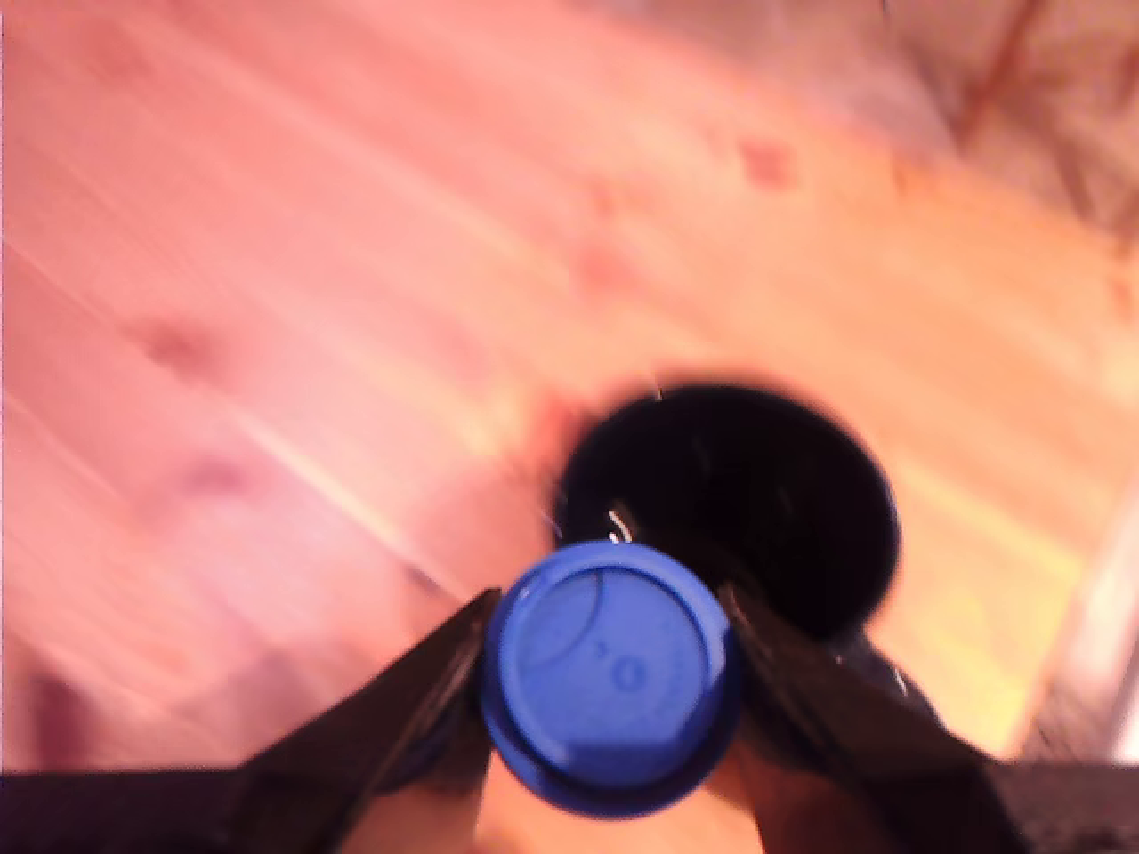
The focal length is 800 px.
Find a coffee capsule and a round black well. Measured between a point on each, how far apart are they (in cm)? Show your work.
Coffee capsule: pixel (611, 676), depth ≈ 10.7 cm
Round black well: pixel (732, 507), depth ≈ 24.3 cm
Gap across the image ≈ 4.4 cm
Depth gap = 24.3 − 10.7 = 13.6 cm
Total distance = √(gap across the image² + depth gap²) = √(4.4² + 13.6²) = 14.3 cm
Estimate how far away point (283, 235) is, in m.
0.347
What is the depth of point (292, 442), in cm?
29.4
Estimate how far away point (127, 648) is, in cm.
25.2
